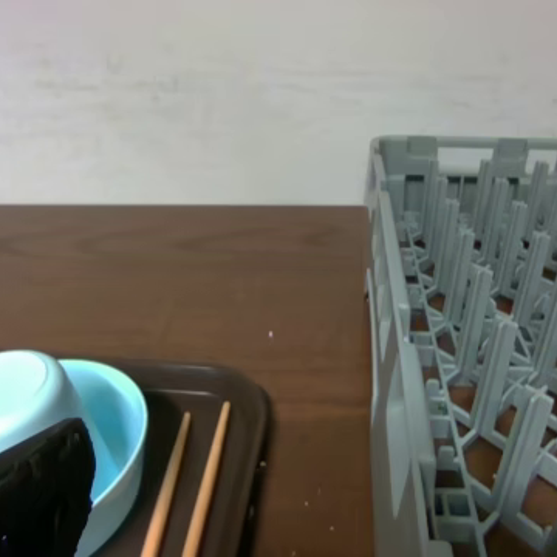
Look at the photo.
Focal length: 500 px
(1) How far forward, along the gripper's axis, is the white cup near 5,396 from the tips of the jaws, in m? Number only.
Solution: 0.100
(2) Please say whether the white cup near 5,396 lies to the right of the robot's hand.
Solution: no
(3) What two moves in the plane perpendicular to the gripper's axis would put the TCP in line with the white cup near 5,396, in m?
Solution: 0.138 left; 0.065 down
